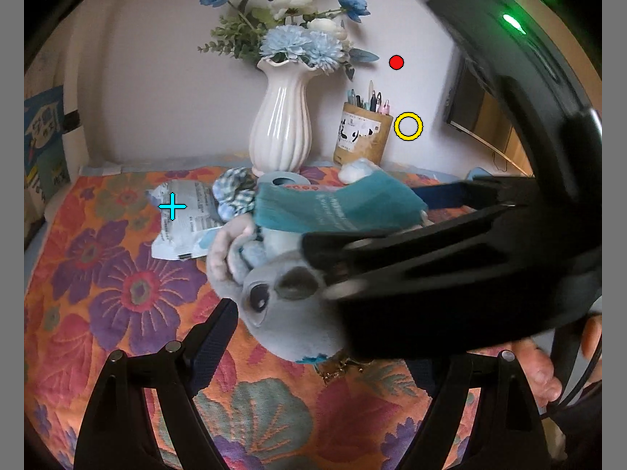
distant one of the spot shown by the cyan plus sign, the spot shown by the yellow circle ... the spot shown by the yellow circle
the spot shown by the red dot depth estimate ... 12.9 in
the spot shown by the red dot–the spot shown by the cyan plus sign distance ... 19.2 in
